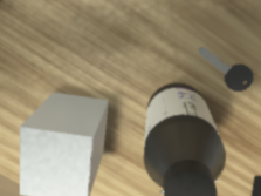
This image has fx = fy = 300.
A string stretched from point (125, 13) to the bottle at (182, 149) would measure thirteen centimetres.
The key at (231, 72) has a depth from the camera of twenty-seven centimetres.
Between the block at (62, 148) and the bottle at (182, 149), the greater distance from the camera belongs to the block.
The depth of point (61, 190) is twenty-three centimetres.
